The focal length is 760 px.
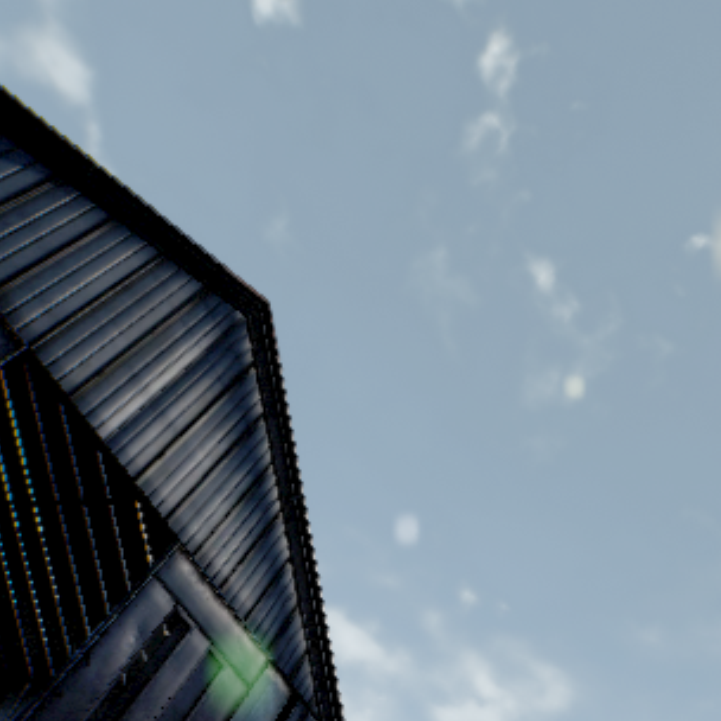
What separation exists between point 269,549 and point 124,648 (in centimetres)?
502

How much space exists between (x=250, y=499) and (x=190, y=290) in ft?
18.9

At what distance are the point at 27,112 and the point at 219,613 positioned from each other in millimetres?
12139

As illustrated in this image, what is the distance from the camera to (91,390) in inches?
726

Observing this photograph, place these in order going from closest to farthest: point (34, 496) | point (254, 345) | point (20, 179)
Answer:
point (20, 179) < point (254, 345) < point (34, 496)

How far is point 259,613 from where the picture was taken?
839 inches

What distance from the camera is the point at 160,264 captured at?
66.9ft

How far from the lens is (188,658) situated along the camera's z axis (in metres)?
19.1

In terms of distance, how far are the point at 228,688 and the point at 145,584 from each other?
3.89 meters

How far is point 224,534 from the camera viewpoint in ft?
68.0

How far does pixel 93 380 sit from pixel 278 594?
25.9 ft

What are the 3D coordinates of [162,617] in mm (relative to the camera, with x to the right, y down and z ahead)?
(-4658, 6277, 18724)

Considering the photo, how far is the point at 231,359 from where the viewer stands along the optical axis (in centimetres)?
2176

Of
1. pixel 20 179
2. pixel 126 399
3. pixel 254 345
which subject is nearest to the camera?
pixel 20 179

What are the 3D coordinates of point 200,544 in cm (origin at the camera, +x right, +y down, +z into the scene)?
(-401, 485, 2011)

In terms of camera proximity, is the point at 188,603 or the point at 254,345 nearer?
the point at 188,603

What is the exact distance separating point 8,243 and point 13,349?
2223mm

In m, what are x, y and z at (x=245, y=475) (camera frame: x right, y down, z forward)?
(-3.07, 3.31, 21.59)

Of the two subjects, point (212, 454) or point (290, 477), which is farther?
point (290, 477)

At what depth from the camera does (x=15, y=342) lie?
1712cm

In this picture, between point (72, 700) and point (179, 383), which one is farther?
point (179, 383)

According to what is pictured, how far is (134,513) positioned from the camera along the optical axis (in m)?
27.3

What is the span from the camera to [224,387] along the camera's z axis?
844 inches
